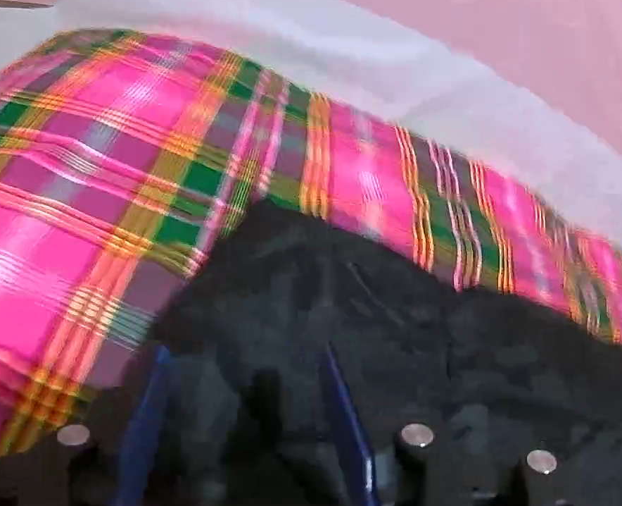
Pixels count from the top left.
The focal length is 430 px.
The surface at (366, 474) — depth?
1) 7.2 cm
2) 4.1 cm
1) 7.2 cm
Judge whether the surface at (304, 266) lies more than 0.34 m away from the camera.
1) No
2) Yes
1) No
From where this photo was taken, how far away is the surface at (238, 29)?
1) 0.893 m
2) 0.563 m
2) 0.563 m
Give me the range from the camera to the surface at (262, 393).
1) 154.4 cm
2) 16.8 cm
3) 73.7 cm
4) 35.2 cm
2) 16.8 cm
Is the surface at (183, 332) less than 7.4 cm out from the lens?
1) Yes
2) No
2) No
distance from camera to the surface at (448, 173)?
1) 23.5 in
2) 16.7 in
1) 23.5 in
